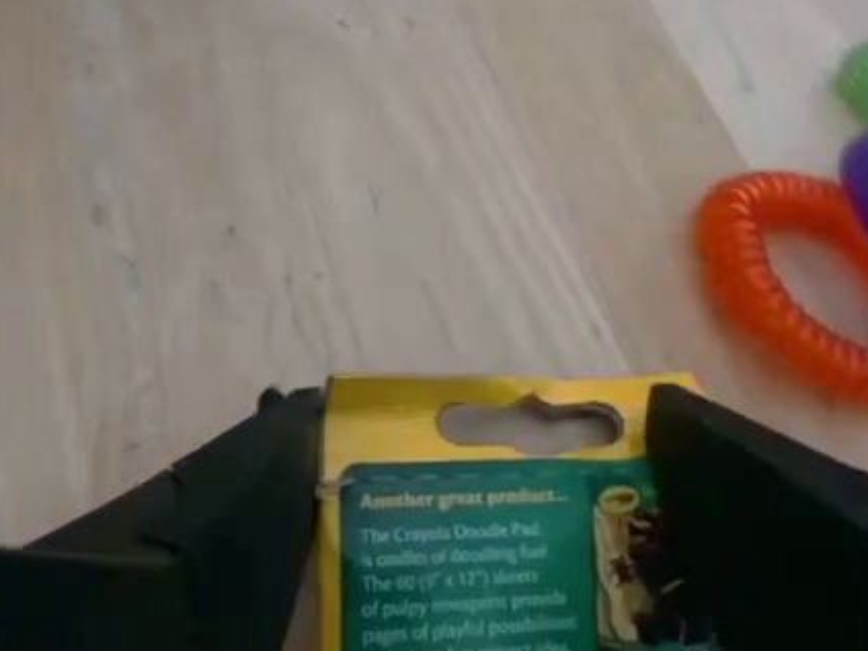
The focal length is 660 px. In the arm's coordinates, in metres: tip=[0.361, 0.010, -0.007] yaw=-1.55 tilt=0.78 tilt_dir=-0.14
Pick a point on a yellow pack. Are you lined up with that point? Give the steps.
Yellow pack: pixel (487, 541)
Going straight down, the gripper lands at: (484, 412)
Error right in the picture: about -0.004 m
Error up in the picture: about -0.021 m
Picture right, in the arm's axes = (cos(yaw), sin(yaw)) = (cos(-1.55), sin(-1.55)) = (0.021, -1.000)
Picture up, in the arm's axes = (-sin(yaw), cos(yaw)) = (1.000, 0.021)
Move = error right * picture right + error up * picture up = -0.004 * (0.021, -1.000) + (-0.021) * (1.000, 0.021) = (-0.021, 0.004) m
New position = tip + move = (0.361, 0.010) + (-0.021, 0.004) = (0.340, 0.014) m
Length of the move = sqrt((-0.021)^2 + 0.004^2) = 0.021 m
Lined up (within 0.02 m)? 0.021 >= 0.02, so no
